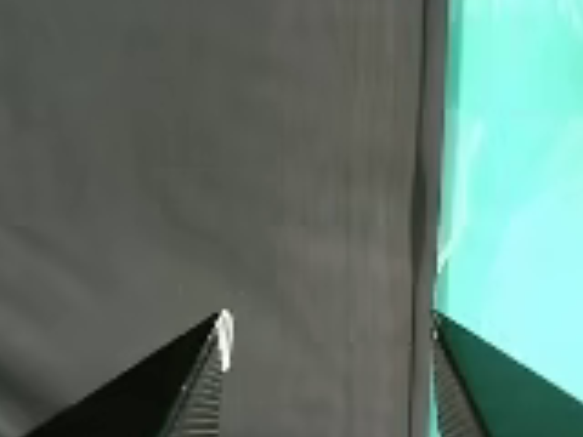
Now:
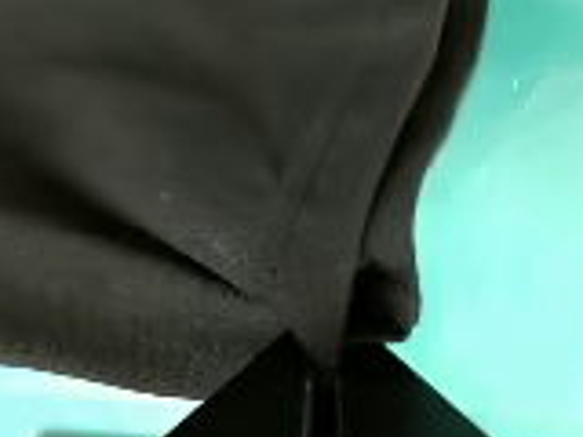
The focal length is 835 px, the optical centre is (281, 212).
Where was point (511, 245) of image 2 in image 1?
out of view
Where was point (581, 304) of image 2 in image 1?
out of view
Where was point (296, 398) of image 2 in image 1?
on the gripper
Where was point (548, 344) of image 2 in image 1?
out of view
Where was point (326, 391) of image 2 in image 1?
on the gripper
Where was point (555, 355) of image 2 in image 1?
out of view
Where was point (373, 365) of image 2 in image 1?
on the gripper
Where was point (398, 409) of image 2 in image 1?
on the gripper
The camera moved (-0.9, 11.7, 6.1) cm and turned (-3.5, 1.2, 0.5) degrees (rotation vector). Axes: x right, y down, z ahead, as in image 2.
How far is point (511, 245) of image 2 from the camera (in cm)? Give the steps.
Same point in image 1: out of view, so can't triangulate
Depth ≈ 27.8 cm
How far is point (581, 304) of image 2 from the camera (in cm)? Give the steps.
Same point in image 1: out of view, so can't triangulate
Depth ≈ 28.3 cm
